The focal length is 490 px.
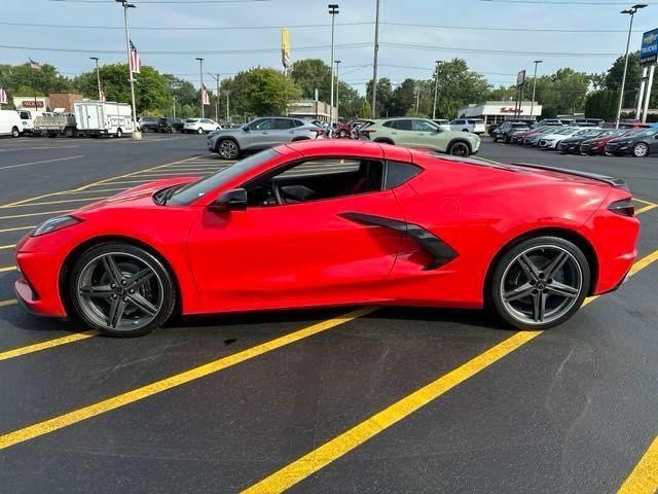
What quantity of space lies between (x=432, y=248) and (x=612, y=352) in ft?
4.68

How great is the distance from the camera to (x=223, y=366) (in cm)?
318

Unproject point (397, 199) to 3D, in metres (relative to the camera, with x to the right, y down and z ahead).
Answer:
(0.49, -0.34, 3.50)

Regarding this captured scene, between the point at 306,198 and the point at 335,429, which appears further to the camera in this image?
the point at 306,198

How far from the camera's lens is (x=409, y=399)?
2820 millimetres

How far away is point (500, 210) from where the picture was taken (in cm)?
351

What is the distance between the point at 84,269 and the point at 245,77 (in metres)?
64.4

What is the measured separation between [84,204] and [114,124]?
32173mm

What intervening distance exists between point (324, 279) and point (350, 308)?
2.49 feet

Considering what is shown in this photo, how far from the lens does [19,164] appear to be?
51.7 ft

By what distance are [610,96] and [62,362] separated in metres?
79.5

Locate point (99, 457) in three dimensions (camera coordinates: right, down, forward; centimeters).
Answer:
(-109, 100, 234)

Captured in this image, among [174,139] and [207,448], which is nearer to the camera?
[207,448]

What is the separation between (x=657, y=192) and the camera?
34.8 ft

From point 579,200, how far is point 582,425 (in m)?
1.70

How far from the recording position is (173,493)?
2111mm

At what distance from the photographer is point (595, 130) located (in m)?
26.8

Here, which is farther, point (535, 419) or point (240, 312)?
point (240, 312)

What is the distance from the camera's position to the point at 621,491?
6.99 feet

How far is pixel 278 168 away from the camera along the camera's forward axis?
358 centimetres

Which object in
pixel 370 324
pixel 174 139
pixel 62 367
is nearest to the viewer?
pixel 62 367

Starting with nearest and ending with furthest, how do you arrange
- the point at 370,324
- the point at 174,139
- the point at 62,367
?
the point at 62,367
the point at 370,324
the point at 174,139

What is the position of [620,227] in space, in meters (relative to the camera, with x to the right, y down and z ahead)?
(2.16, -0.14, 3.65)
